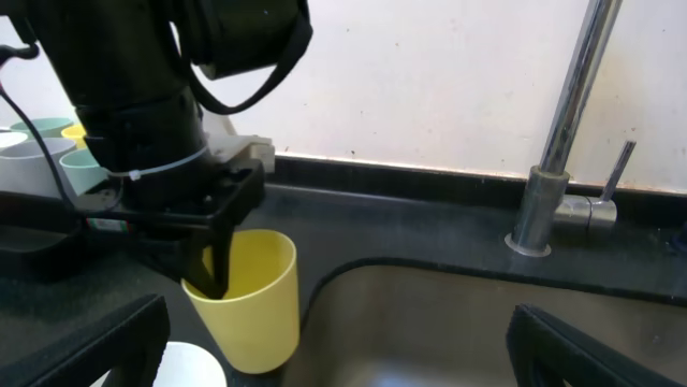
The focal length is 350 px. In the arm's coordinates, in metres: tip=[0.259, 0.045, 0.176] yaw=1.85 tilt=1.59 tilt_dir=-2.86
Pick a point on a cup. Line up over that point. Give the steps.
Cup: pixel (258, 306)
Spot straight below the gripper: below the picture
Gap right in the picture ≈ -0.054 m
Gap up in the picture ≈ 0.087 m
Picture right, in the arm's axes = (cos(yaw), sin(yaw)) = (cos(1.85), sin(1.85)) = (-0.276, 0.961)
Picture up, in the arm's axes = (-sin(yaw), cos(yaw)) = (-0.961, -0.276)
Move = gap right × picture right + gap up × picture up = -0.054 × (-0.276, 0.961) + 0.087 × (-0.961, -0.276) = (-0.069, -0.076) m
Goal = tip + move = (0.259, 0.045) + (-0.069, -0.076) = (0.190, -0.031) m
Distance to move = √((-0.069)² + (-0.076)²) = 0.103 m
Lined up before moving (within 0.02 m)? 0.103 ≥ 0.02, so no
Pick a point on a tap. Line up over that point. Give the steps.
Tap: pixel (558, 151)
Spot straight below the gripper: below the picture
Gap right in the picture ≈ 0.205 m
Gap up in the picture ≈ 0.251 m
Picture right, in the arm's axes = (cos(yaw), sin(yaw)) = (cos(1.85), sin(1.85)) = (-0.276, 0.961)
Picture up, in the arm's axes = (-sin(yaw), cos(yaw)) = (-0.961, -0.276)
Move = gap right × picture right + gap up × picture up = 0.205 × (-0.276, 0.961) + 0.251 × (-0.961, -0.276) = (-0.298, 0.128) m
Goal = tip + move = (0.259, 0.045) + (-0.298, 0.128) = (-0.039, 0.173) m
Distance to move = √((-0.298)² + 0.128²) = 0.324 m
Lined up before moving (within 0.02 m)? 0.324 ≥ 0.02, so no
